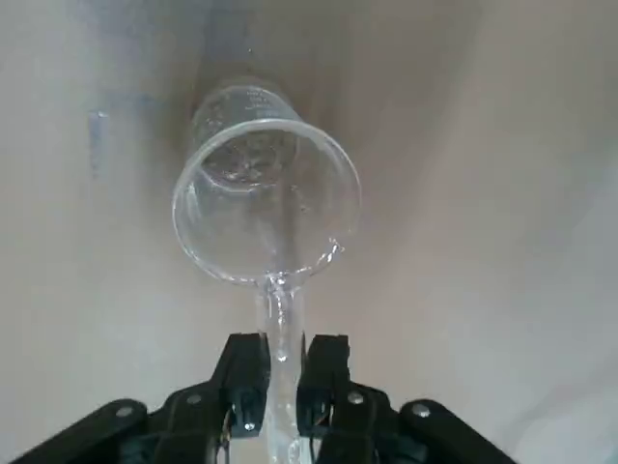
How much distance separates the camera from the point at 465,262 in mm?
330

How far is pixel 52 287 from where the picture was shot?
0.247 metres

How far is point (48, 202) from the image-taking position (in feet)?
0.720

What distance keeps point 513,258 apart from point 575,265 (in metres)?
0.080

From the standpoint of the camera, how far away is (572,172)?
30.7 cm

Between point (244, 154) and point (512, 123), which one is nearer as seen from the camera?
point (244, 154)

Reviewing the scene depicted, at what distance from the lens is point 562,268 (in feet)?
1.198

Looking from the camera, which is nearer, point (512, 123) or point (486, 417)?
point (512, 123)

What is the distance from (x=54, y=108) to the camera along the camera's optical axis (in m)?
0.196

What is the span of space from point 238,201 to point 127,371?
182 millimetres

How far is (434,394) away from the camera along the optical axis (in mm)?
428

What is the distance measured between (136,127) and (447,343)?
34.3 cm

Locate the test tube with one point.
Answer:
[279, 357]

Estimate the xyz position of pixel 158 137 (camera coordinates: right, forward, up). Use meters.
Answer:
(-0.089, 0.217, 0.057)

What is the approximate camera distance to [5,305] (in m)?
0.246

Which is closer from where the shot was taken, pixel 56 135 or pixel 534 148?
pixel 56 135

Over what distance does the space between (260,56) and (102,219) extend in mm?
139

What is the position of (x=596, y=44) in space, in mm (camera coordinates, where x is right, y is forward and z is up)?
(195, 255, 131)
